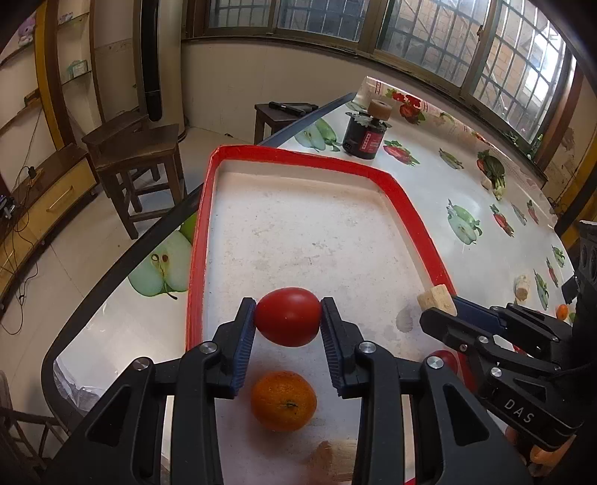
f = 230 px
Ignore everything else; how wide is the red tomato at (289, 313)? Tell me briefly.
3.2 centimeters or so.
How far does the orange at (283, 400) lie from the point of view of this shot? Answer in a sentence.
The depth is 9.4 centimeters.
